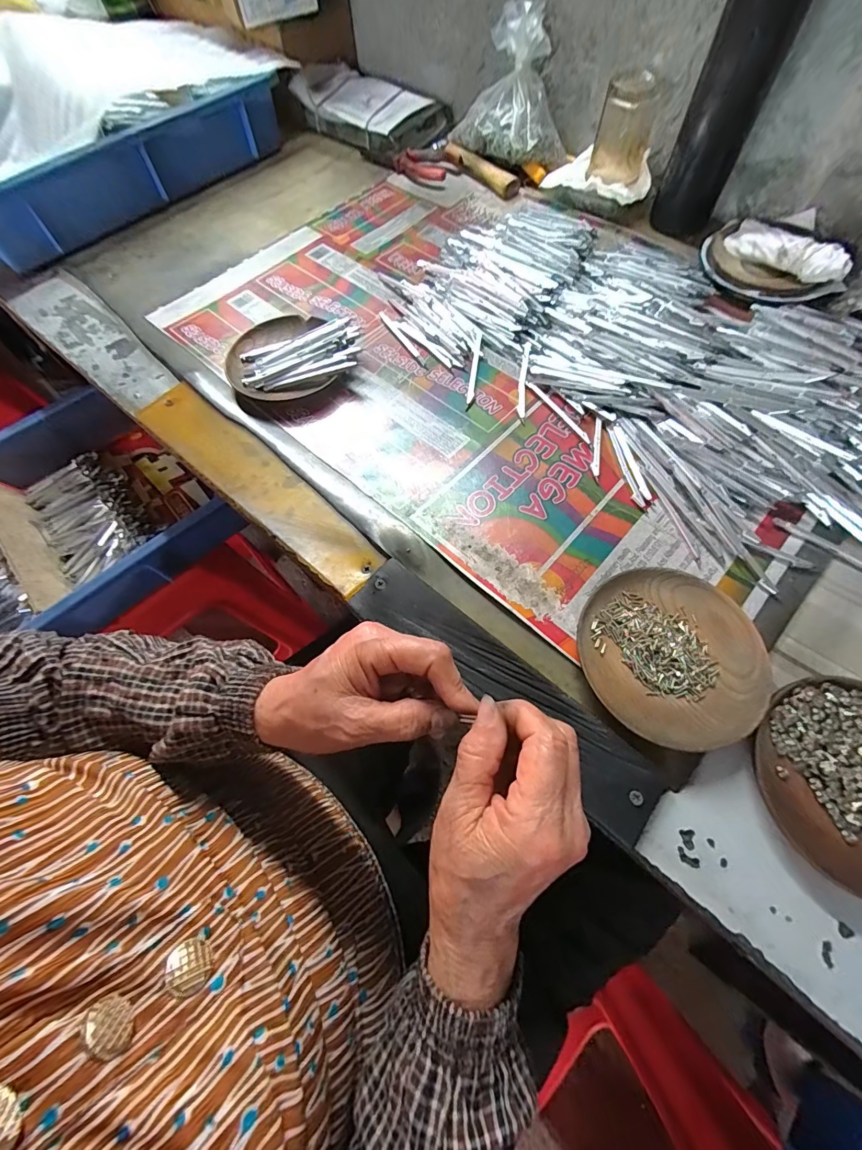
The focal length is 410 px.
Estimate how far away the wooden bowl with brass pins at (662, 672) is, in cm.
27.3
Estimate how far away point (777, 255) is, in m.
0.403
